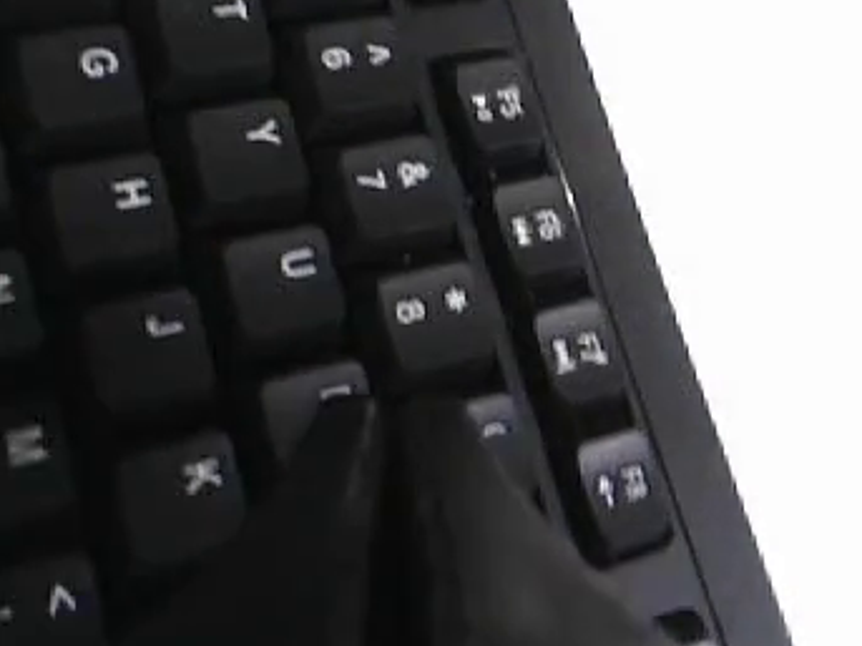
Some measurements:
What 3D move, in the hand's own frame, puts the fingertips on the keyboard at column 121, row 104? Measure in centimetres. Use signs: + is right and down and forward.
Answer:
(-3.4, -2.9, 5.7)
